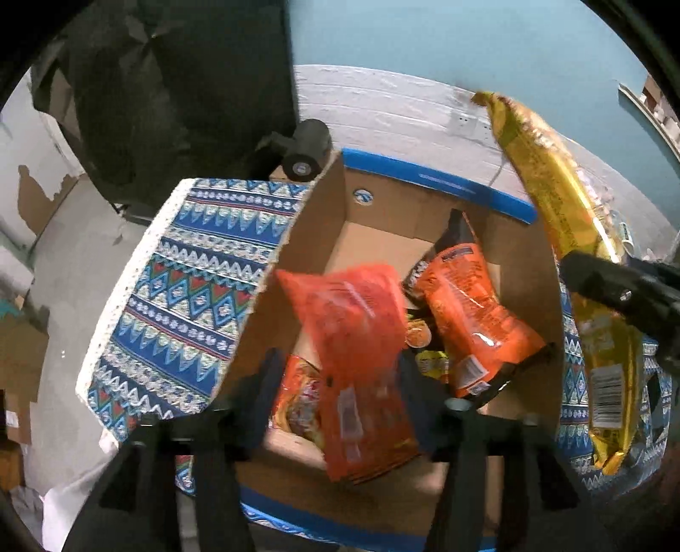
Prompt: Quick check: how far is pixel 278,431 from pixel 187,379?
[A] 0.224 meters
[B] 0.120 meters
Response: [B] 0.120 meters

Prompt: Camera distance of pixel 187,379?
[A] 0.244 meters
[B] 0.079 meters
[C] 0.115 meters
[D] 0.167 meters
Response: [A] 0.244 meters

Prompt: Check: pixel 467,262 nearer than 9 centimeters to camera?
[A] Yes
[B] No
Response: [B] No

